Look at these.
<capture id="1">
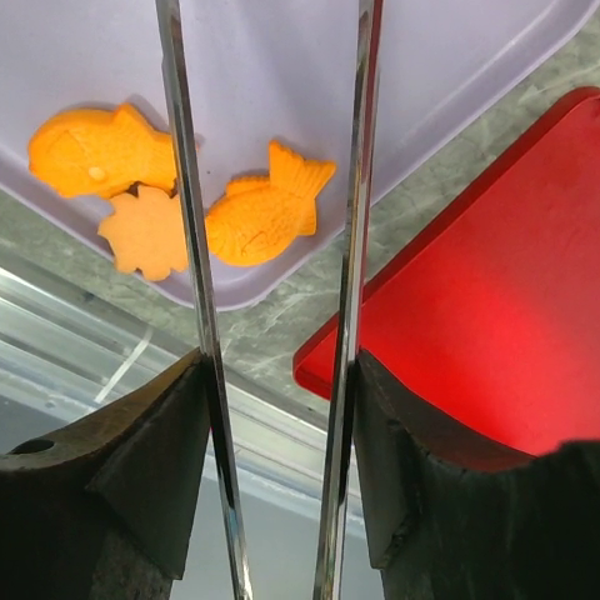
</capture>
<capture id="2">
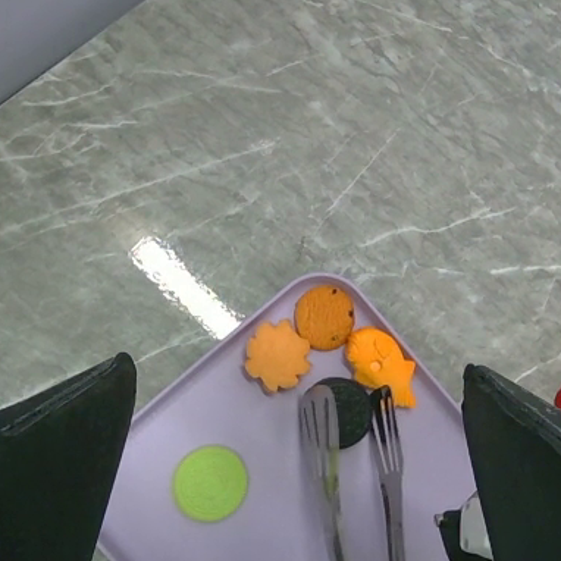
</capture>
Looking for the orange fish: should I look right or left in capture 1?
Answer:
left
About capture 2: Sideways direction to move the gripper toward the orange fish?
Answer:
right
